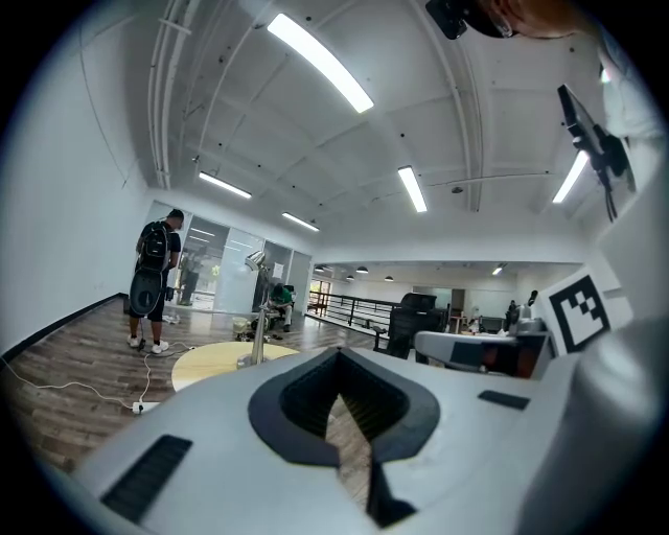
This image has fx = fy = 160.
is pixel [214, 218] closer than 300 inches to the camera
yes
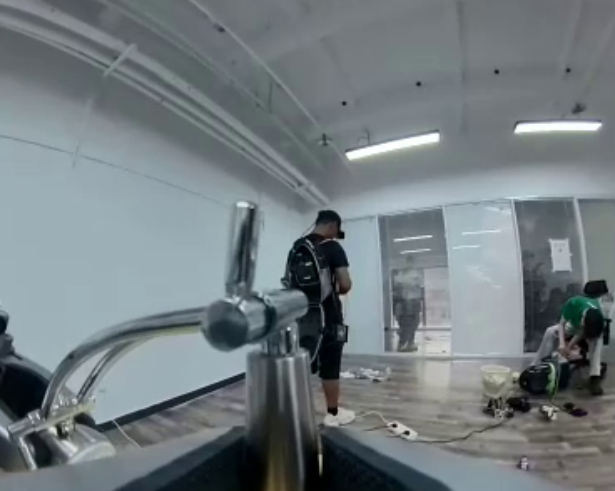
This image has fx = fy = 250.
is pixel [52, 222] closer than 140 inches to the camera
yes
